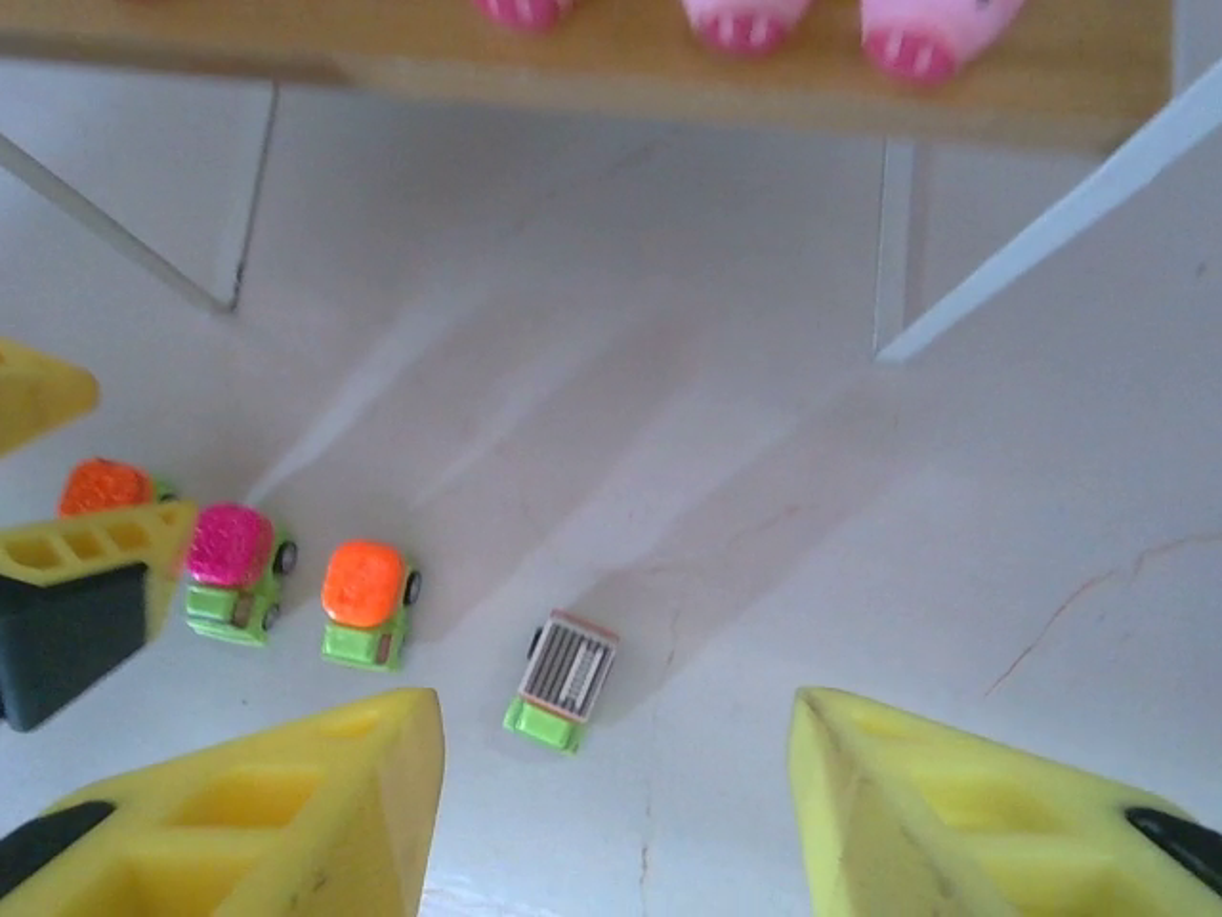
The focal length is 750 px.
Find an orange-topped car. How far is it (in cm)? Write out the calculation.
Pixel: (371, 587)
Endpoints: (352, 666), (382, 545)
Apparent size = √((382 − 352)² + (666 − 545)²) = 125 px
True size ≈ 4.5 cm
Depth = focal length × true size / apparent size = 750 × 4.5 / 125 = 27.0 cm
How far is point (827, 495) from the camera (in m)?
0.302
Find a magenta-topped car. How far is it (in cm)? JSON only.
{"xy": [239, 558], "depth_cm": 26.8}
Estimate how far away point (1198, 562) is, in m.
0.296
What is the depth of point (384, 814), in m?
0.073
